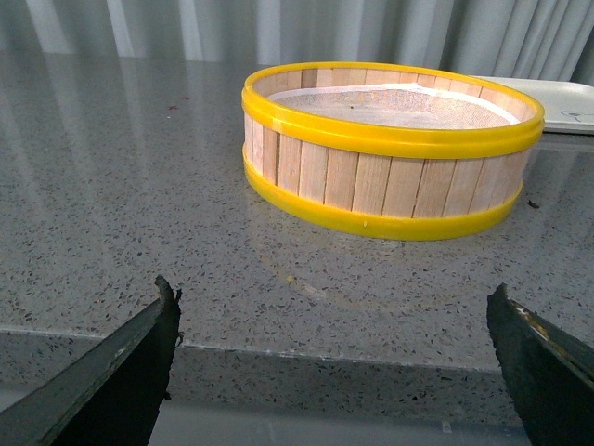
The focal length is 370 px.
Exercise: find the lateral displacement from the fingertips to the steamer basket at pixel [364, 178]. (Unit: inches) Answer: right by 1.2 inches
would 2.2 inches of forward travel leave the gripper short of the steamer basket Answer: yes
